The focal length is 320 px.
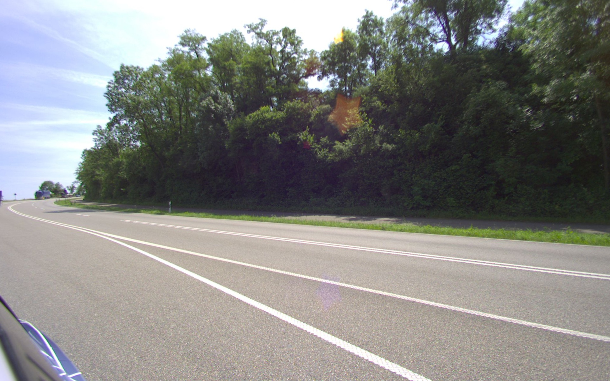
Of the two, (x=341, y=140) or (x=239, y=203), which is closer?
(x=341, y=140)

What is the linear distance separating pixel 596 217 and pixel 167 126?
45854 millimetres

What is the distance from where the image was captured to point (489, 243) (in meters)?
9.53

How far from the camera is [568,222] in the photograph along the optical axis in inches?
564

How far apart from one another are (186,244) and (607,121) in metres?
19.1

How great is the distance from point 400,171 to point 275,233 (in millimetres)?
10716

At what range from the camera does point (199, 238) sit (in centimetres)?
1204

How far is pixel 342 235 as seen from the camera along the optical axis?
12.1 m

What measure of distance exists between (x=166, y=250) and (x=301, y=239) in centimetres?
437

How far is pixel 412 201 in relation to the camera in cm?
1961

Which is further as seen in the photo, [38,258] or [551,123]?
[551,123]

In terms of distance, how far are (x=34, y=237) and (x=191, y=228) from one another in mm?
6370

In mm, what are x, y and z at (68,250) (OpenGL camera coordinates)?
(-7128, -1812, -9756)

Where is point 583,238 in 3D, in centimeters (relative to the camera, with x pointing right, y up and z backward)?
(878, -149, -984)

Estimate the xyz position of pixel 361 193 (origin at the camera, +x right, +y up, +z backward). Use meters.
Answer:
(4.36, -0.30, -22.63)

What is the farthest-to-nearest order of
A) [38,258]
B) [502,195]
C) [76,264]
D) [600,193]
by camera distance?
[502,195]
[600,193]
[38,258]
[76,264]

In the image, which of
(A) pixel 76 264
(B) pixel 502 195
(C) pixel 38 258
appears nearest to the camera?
(A) pixel 76 264

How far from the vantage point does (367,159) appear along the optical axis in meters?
22.4

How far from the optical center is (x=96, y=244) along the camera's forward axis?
10.8 m

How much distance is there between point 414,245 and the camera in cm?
928

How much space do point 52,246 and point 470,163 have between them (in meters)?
19.1

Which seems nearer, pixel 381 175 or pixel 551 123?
pixel 551 123

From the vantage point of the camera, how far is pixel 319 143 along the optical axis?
28172 millimetres
